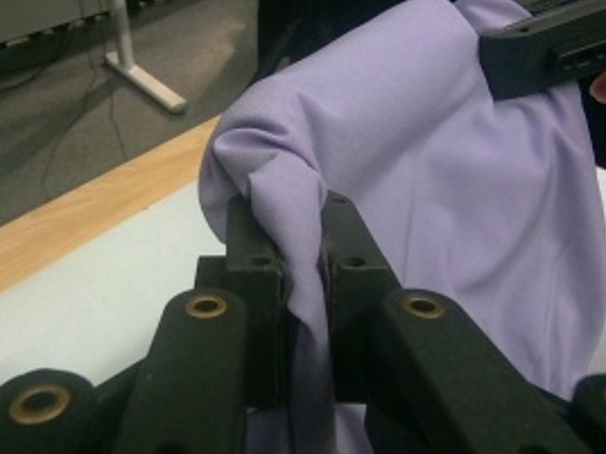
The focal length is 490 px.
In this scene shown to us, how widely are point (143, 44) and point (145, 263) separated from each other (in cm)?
184.8

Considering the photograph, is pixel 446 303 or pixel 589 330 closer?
pixel 446 303

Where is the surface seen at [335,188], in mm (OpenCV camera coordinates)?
(8, -10, 133)

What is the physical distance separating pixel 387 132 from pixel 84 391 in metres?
0.110

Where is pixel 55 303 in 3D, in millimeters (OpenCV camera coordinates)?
(-205, 64, 383)

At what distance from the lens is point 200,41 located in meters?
2.061

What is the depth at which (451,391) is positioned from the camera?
0.059m

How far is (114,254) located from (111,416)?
0.391m

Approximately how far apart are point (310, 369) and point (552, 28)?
137 millimetres

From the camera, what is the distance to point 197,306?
0.243 feet

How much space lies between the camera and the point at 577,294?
18.3cm

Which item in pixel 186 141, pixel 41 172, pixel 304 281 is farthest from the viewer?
pixel 41 172

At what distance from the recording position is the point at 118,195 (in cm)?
51.0

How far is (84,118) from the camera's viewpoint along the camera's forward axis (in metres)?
1.596

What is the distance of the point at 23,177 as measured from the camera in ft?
4.504

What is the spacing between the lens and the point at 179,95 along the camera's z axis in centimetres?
175.6

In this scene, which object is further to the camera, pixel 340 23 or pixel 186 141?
pixel 340 23

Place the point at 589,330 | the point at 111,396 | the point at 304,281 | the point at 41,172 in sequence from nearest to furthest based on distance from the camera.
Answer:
the point at 111,396 → the point at 304,281 → the point at 589,330 → the point at 41,172

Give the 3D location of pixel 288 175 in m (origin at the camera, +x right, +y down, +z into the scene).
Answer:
(-0.003, -0.010, 0.096)

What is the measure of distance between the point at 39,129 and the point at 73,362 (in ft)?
4.713

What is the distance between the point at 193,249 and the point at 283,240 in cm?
36.6

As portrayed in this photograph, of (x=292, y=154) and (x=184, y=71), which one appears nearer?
(x=292, y=154)

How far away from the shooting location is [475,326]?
0.234 ft
